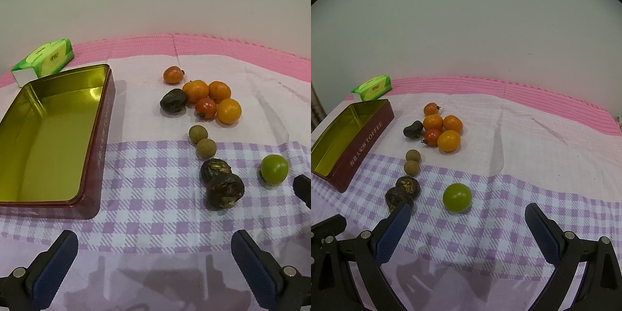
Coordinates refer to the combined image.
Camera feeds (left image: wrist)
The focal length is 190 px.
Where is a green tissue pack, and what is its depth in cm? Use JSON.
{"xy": [45, 58], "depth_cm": 30.1}
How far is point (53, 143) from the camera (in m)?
0.250
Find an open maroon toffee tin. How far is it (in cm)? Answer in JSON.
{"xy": [2, 141], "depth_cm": 22.5}
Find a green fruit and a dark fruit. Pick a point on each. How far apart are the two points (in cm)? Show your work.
Green fruit: at (274, 168), depth ≈ 18.8 cm
Dark fruit: at (172, 101), depth ≈ 24.2 cm
Difference across the image ≈ 14.8 cm
Depth difference = 24.2 − 18.8 = 5.4 cm
Total distance = √(difference across the image² + depth difference²) = √(14.8² + 5.4²) = 15.8 cm
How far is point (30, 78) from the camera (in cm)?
31.0
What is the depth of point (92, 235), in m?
0.191
